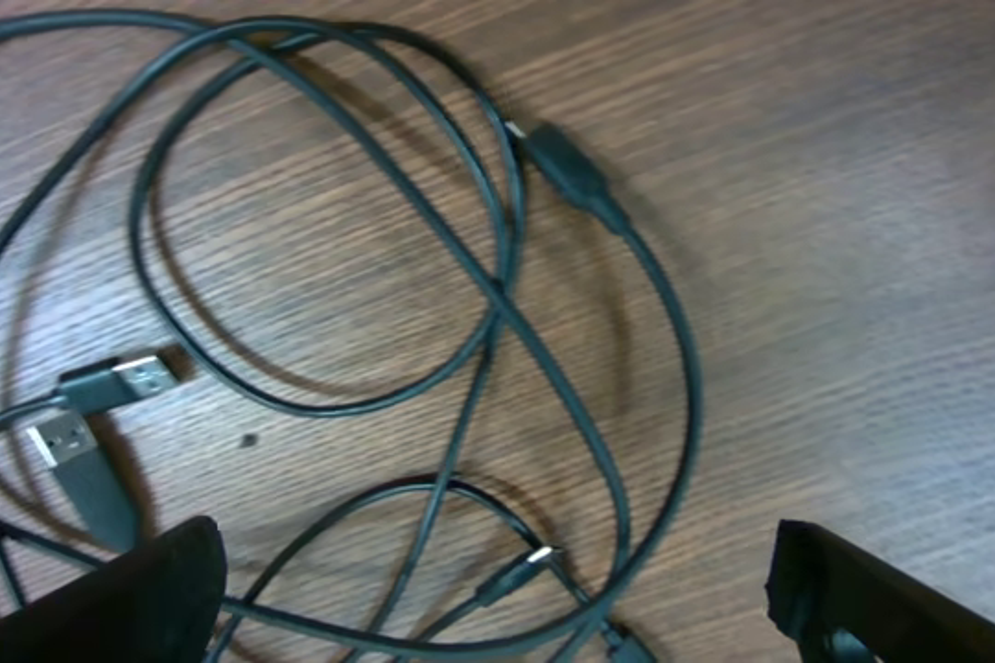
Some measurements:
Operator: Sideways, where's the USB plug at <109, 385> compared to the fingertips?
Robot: 11.2 cm left
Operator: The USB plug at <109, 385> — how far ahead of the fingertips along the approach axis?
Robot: About 7.3 cm
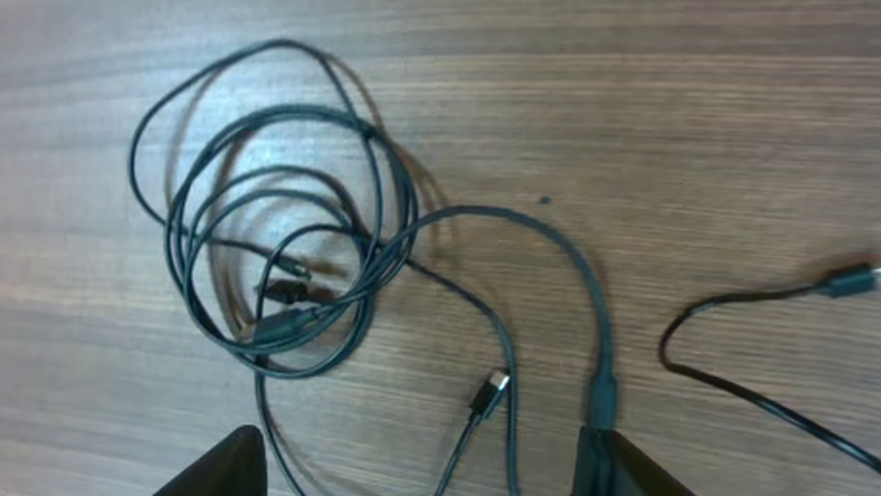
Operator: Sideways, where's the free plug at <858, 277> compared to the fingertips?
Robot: 17.2 cm right
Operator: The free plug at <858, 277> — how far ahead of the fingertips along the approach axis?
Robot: About 14.8 cm
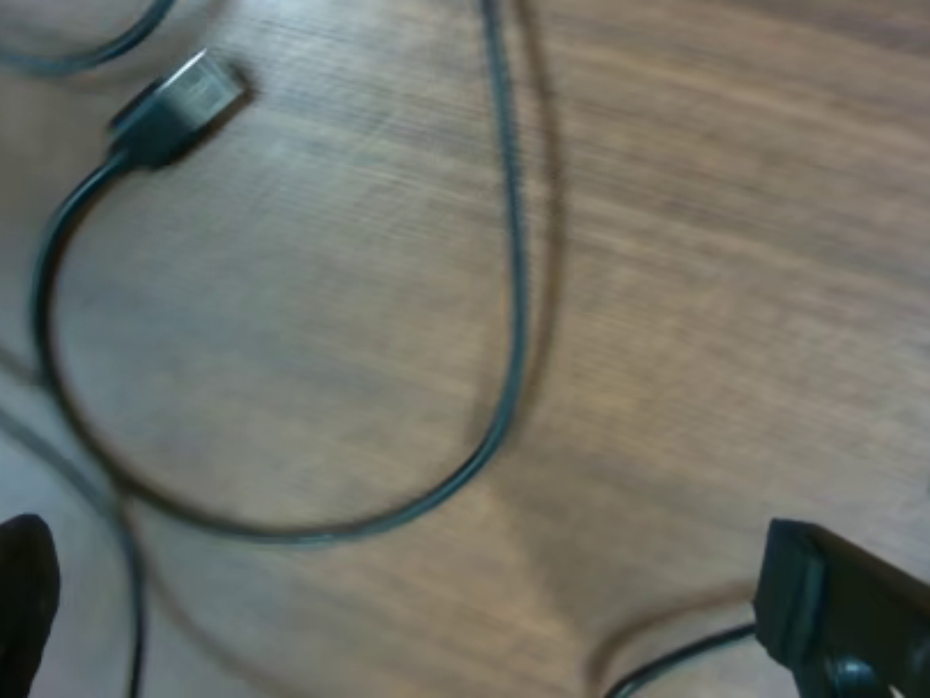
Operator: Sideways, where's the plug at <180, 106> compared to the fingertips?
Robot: 5.4 cm left
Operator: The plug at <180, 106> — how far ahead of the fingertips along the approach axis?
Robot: About 9.5 cm
